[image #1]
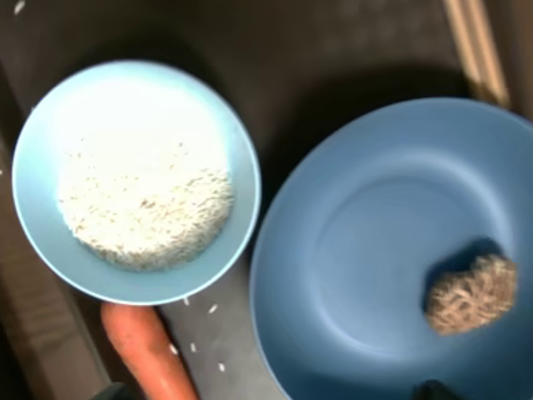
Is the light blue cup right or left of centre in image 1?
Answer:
left
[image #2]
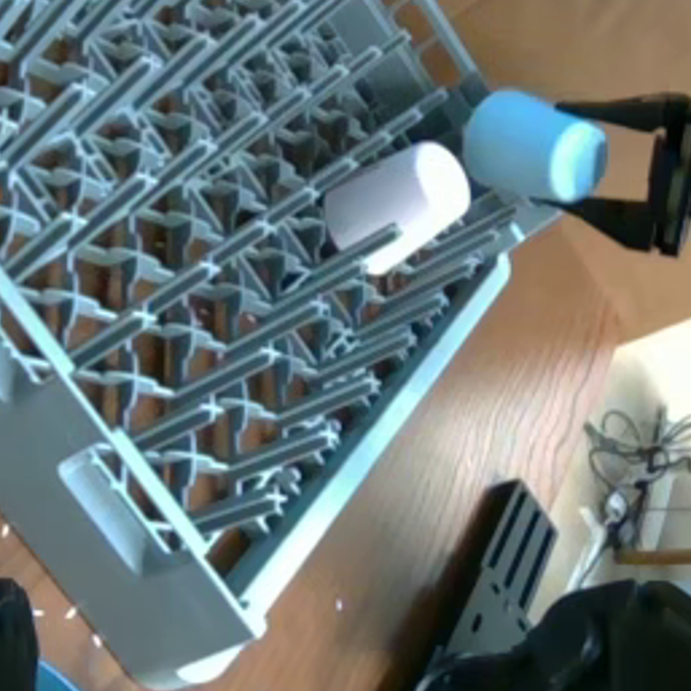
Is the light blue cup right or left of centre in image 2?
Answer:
right
